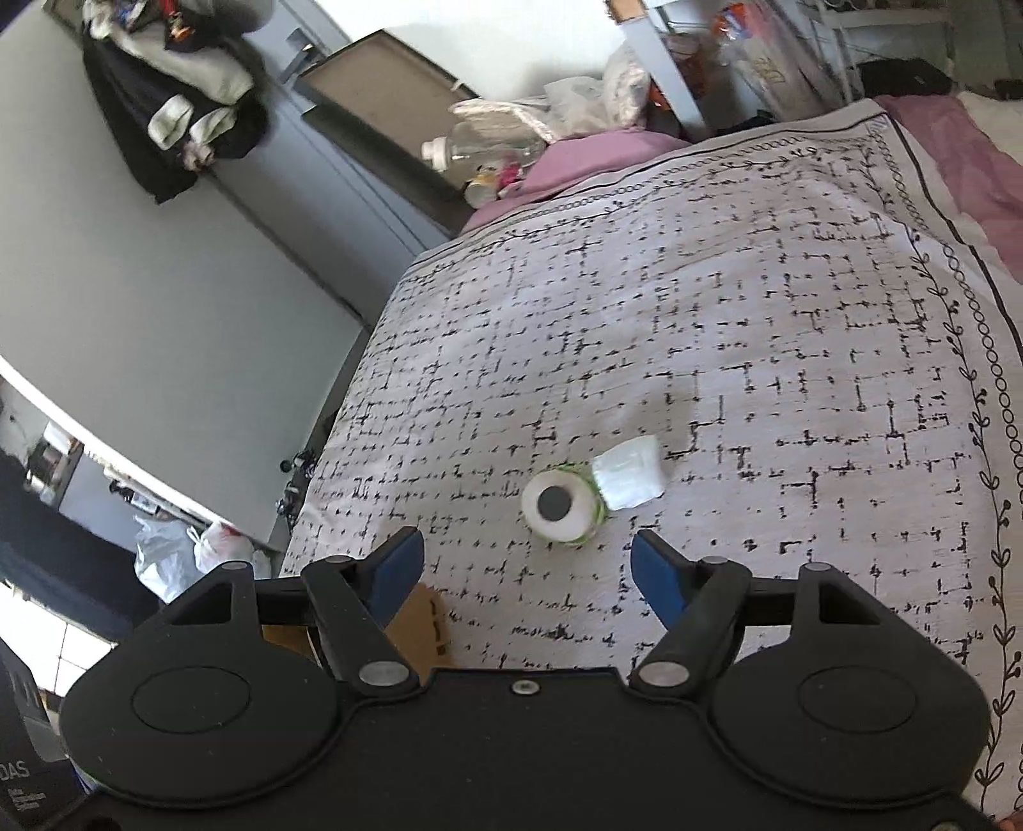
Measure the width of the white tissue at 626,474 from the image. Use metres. 0.043 m
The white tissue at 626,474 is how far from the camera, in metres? 0.295 m
